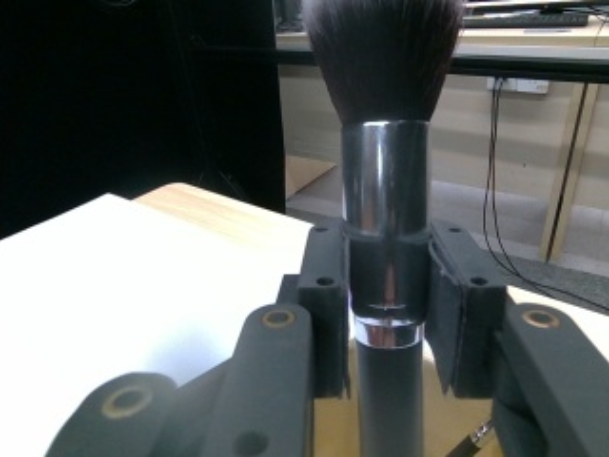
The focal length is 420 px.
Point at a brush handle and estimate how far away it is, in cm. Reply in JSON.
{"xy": [389, 366], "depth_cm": 10.0}
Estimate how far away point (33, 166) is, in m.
1.159
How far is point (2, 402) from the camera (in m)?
0.286
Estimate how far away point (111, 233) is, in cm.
48.2
